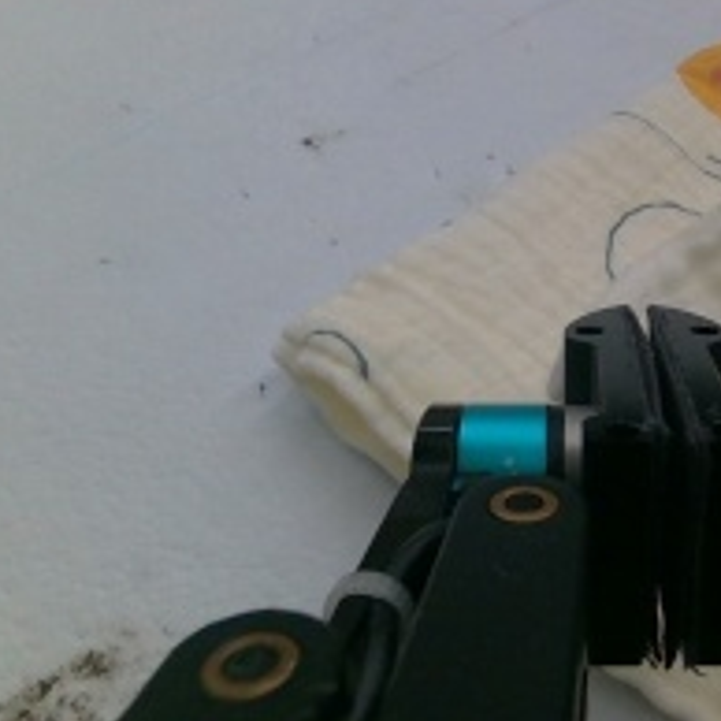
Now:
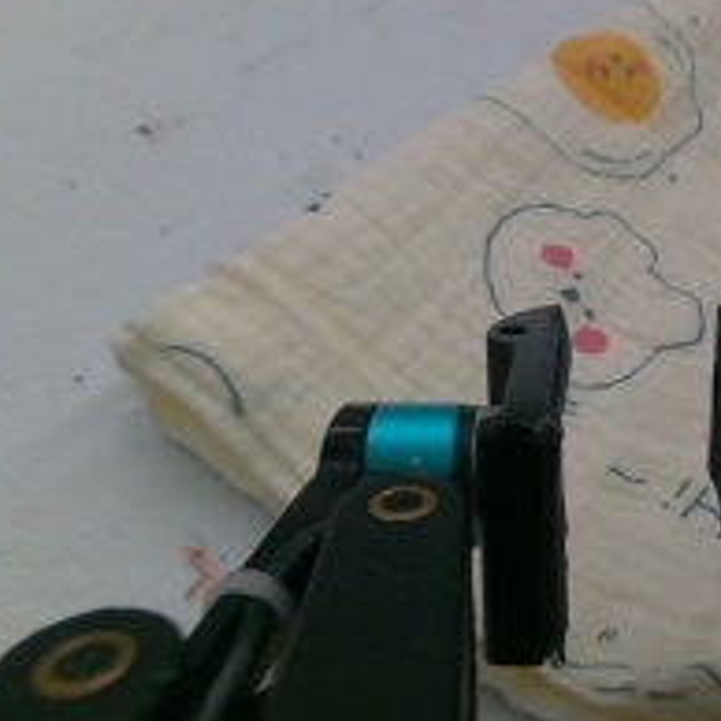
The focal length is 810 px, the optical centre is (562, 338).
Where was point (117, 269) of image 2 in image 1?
[292, 281]
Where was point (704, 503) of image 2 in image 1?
out of view
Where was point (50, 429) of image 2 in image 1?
[240, 436]
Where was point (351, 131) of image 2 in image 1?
[503, 149]
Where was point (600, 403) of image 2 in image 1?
out of view
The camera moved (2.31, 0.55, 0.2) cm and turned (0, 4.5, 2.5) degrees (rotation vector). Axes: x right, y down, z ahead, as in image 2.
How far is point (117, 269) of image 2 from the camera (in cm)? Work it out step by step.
Same point in image 1: (292, 281)
Lens distortion: small
Corrected for the turn = (292, 281) rotated by (0, -4.5, -2.5) degrees = (217, 293)
Shift in x = 217 - 117 = 100 px
Pixels from centre = 217 - 562 = -345 px
Depth = (focal length * move right - pixels from centre * move ahead) / shift = (810 * 2.31 - (-345) * 0.2) / 100 = (1871.1 - (-69)) / 100 = 1940.1 / 100 = 19.4 cm
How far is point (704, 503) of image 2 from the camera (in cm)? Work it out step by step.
Same point in image 1: out of view, so can't triangulate
Depth by eye ~ 16.6 cm
